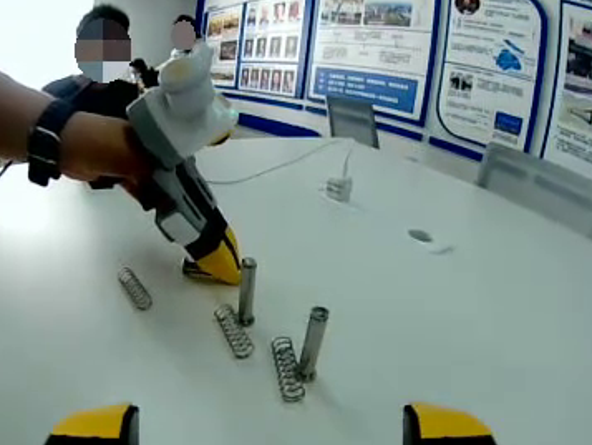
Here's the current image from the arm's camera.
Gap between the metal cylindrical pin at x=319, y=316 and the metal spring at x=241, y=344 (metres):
0.038
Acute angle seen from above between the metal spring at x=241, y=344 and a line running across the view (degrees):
61
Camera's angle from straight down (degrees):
68
